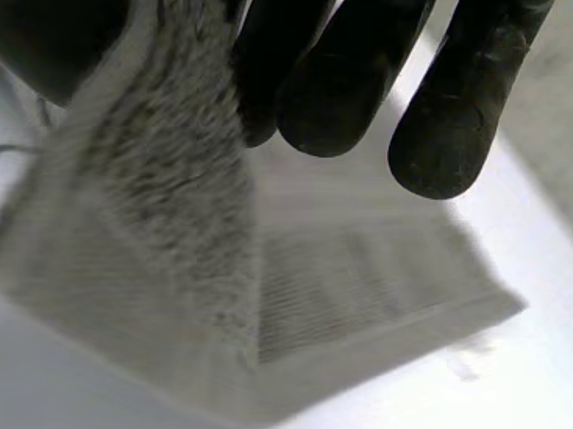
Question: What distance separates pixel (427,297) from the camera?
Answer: 14 in

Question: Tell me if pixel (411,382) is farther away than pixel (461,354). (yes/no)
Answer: no

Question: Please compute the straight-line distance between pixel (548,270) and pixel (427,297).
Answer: 8 in

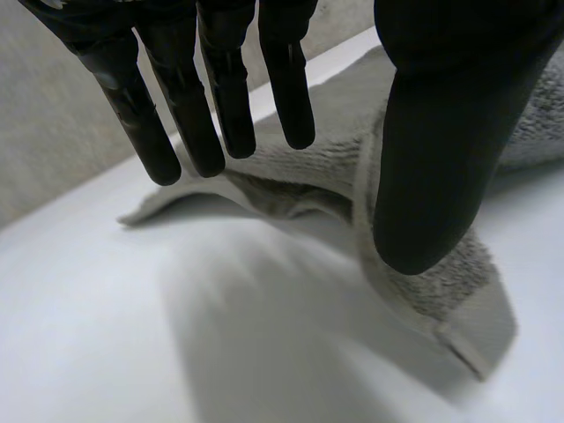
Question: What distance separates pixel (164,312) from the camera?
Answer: 11 in

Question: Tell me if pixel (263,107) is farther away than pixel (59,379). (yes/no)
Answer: yes

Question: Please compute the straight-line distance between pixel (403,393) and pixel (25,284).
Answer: 16 in

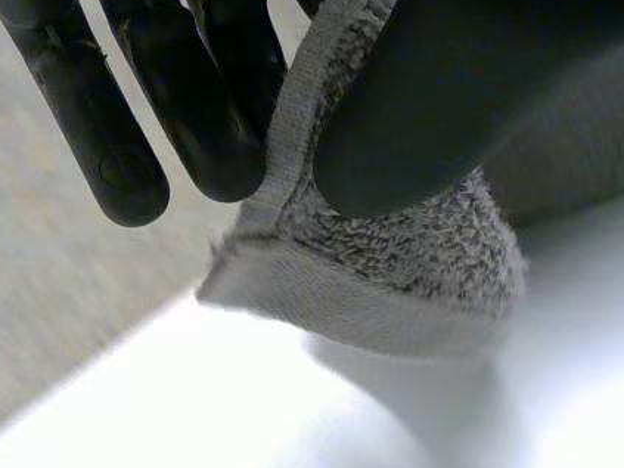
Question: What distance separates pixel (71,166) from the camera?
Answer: 22 in

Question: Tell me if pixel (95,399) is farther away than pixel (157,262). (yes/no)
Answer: no

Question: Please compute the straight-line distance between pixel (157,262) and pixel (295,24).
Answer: 12 in

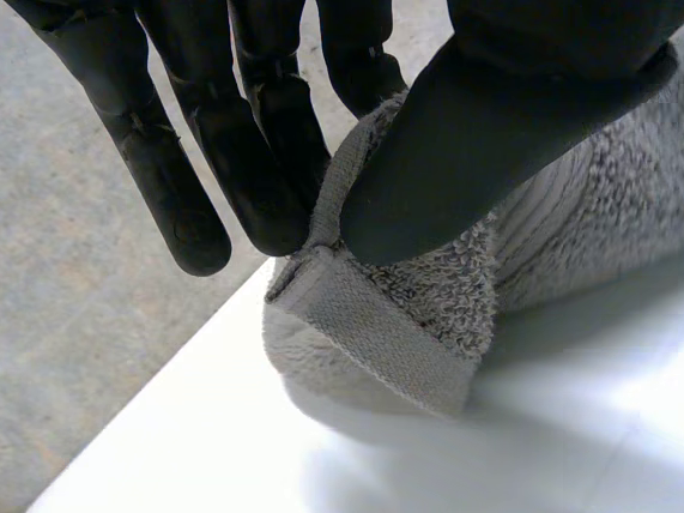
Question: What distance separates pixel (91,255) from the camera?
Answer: 22 in

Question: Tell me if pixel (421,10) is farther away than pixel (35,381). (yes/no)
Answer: yes

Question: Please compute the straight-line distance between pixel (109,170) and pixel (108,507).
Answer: 15 in

